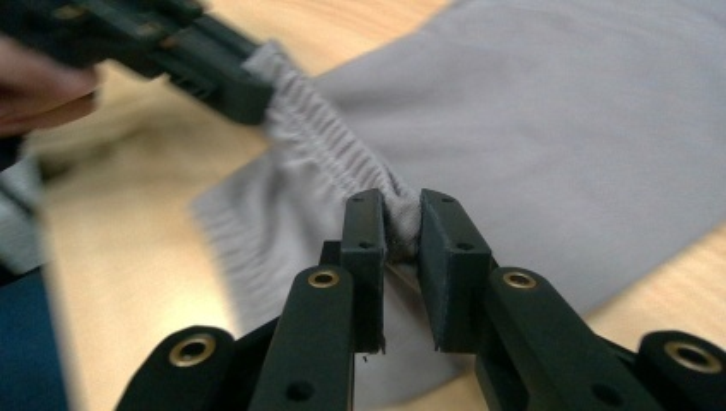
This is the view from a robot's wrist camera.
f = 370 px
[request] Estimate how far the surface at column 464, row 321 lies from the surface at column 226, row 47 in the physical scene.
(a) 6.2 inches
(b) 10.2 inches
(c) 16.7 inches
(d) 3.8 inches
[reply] (a) 6.2 inches
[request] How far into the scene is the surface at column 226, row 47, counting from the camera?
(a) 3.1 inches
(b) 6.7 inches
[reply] (b) 6.7 inches
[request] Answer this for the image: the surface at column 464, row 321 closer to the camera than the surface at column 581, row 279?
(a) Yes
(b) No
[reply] (a) Yes
